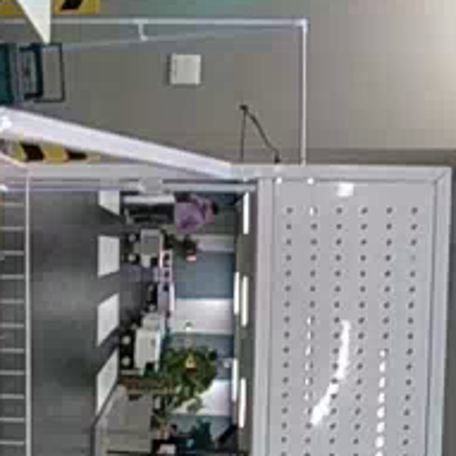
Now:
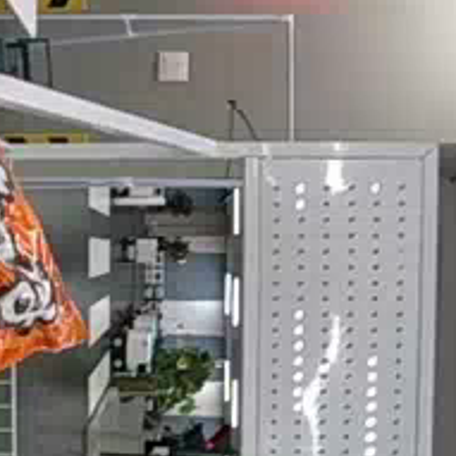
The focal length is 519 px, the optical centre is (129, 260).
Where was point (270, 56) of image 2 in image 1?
[282, 58]
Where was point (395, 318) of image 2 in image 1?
[405, 324]
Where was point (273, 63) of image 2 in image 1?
[285, 65]
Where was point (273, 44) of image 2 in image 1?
[286, 48]
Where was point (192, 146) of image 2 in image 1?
[205, 168]
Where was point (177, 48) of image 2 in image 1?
[189, 52]
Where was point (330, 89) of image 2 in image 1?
[342, 92]
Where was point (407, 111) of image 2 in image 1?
[419, 114]
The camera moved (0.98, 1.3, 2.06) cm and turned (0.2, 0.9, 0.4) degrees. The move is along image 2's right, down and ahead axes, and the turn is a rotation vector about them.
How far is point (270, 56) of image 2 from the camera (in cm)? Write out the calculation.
In image 1: (282, 58)
Lens distortion: small
With the camera's turn undone = (282, 58) rotated by (-0.2, -0.9, -0.4) degrees = (272, 60)
Parallax in y = 60 − 56 = 4 px, too small to triangulate
Depth by eye ≈ 213.1 cm
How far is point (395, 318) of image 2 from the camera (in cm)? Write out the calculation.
In image 1: (405, 324)
Lens distortion: small
With the camera's turn undone = (405, 324) rotated by (-0.2, -0.9, -0.4) degrees = (395, 323)
Parallax in y = 323 − 318 = 5 px, too small to triangulate
Depth by eye ≈ 52.5 cm
